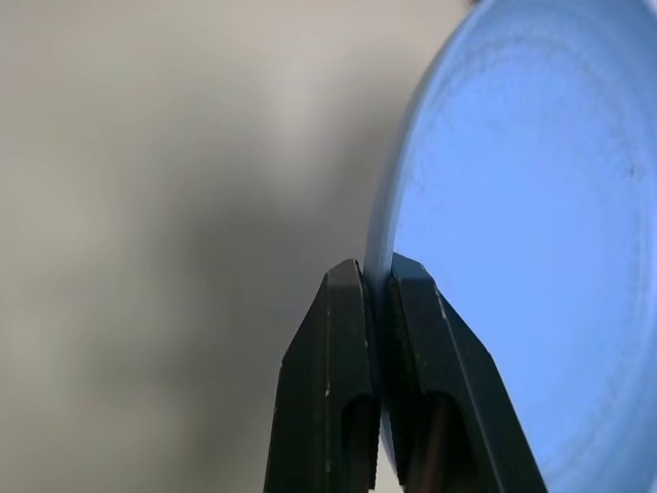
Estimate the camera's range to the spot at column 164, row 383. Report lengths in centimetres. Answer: About 13.3 centimetres from the camera.
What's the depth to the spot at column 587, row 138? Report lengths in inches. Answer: Estimated at 6.4 inches.
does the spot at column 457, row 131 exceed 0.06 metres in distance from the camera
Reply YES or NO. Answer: YES
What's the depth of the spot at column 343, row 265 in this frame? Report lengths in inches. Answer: Maybe 3.4 inches.
